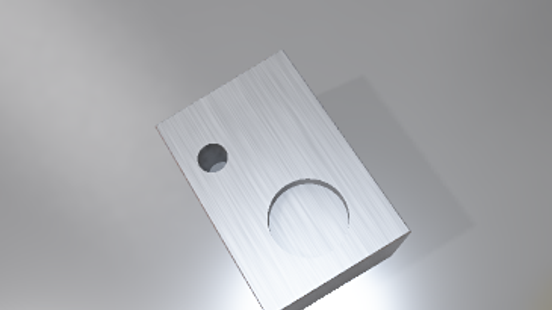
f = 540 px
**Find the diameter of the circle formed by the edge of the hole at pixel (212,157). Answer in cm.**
1.0

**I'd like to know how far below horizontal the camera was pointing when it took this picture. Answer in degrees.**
70

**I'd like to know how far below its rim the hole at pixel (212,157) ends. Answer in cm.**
1.8

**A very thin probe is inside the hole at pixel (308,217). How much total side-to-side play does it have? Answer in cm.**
2.4

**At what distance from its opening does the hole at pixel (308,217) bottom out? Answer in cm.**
0.6

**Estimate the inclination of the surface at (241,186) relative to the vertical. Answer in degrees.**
90

